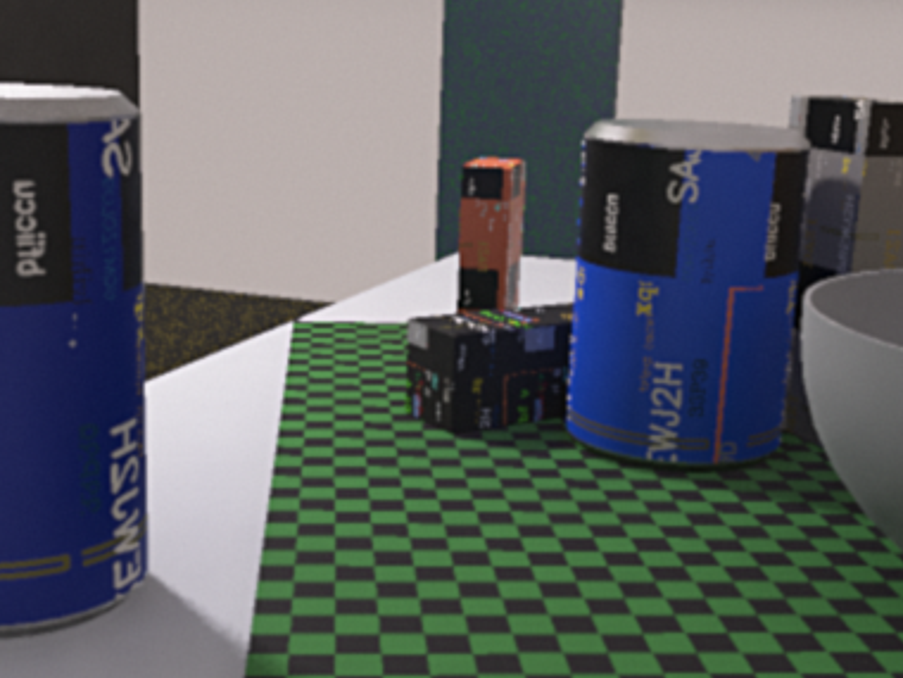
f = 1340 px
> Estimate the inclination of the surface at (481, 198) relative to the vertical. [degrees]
0 degrees
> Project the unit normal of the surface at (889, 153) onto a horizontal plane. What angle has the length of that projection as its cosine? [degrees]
0 degrees
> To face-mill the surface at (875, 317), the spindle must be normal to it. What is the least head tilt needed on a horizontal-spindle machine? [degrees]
7 degrees
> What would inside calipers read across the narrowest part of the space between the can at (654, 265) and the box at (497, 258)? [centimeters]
12.2 cm
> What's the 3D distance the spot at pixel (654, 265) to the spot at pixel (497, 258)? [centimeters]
19.2 cm
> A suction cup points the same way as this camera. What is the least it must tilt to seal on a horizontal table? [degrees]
77 degrees
